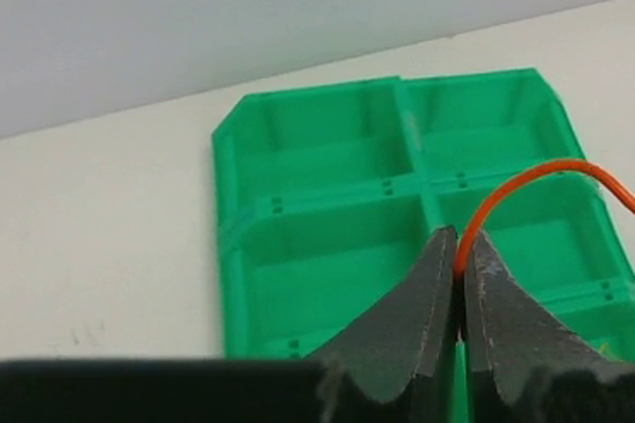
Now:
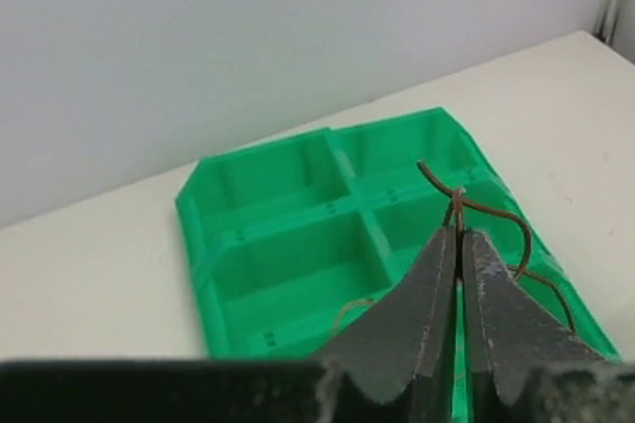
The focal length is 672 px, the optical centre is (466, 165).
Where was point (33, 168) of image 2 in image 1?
[55, 74]
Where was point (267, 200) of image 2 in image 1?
[316, 147]
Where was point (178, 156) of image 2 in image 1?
[221, 77]
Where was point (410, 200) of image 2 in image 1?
[481, 188]
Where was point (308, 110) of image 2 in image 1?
[377, 38]
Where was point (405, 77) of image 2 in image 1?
[495, 13]
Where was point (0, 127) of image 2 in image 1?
[16, 27]
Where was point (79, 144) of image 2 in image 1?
[109, 53]
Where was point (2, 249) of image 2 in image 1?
[17, 161]
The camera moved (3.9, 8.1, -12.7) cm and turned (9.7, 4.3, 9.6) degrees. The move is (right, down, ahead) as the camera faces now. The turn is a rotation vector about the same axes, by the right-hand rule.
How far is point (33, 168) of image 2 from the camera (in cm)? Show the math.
Match in image 1: (55, 74)
Lens distortion: too large to triangulate
Estimated depth ≈ 69.2 cm
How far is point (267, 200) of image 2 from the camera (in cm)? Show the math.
Match in image 1: (316, 147)
Lens distortion: small
With the camera's turn undone = (316, 147) rotated by (-9.7, -4.3, -9.6) degrees = (269, 292)
Disparity in y = 292 − 200 = 92 px
Pixels from centre = 292 − 165 = 127 px
Depth = (focal length × move down − pixels from centre × move ahead) / disparity = (672 × 8.1 − 127 × (-12.7)) / 92 = (5443.2 − (-1612.9)) / 92 = 7056.1 / 92 = 76.7 cm
